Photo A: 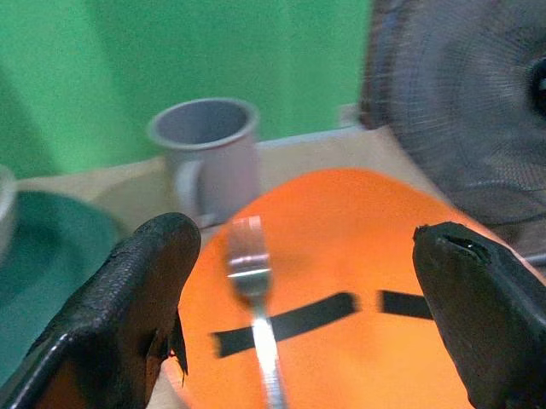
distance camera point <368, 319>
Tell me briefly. Measured from the camera, point <368, 319> is 22 centimetres away.
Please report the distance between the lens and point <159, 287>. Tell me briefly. By my estimate, point <159, 287> is 7 centimetres from the camera.
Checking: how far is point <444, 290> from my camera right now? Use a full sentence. Relative to the camera, point <444, 290> sits at a depth of 8 centimetres.
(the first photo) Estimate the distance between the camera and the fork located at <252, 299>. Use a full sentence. The estimated depth of the fork located at <252, 299> from the camera is 23 centimetres.
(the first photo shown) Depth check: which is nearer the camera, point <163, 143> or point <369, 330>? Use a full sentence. In the depth comparison of point <163, 143> and point <369, 330>, the closer one is point <369, 330>.
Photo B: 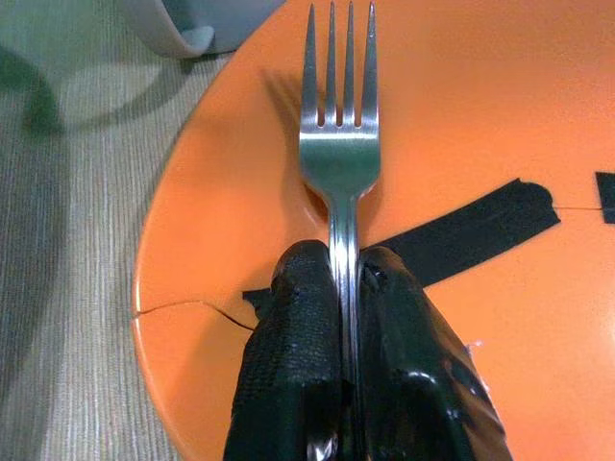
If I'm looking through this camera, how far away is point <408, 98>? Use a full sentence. The distance between the camera and point <408, 98> comes out to 13 centimetres.
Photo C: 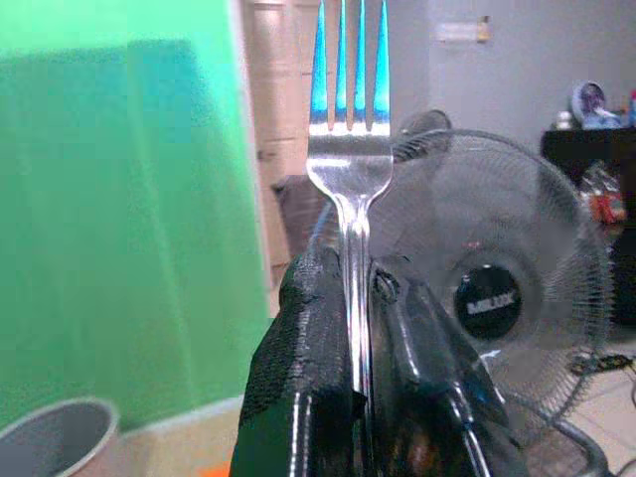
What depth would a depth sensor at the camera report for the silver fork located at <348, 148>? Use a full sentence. The depth of the silver fork located at <348, 148> is 11 centimetres.
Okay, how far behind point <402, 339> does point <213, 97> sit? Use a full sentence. Taking point <402, 339> as the reference, point <213, 97> is farther away by 29 centimetres.
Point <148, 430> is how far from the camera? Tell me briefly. The camera depth at point <148, 430> is 40 centimetres.
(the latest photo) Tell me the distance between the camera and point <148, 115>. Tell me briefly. The range from the camera to point <148, 115> is 34 centimetres.
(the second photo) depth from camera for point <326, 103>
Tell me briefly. The camera depth at point <326, 103> is 12 centimetres.
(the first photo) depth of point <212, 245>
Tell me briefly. The distance between the lens and point <212, 245> is 26 centimetres.
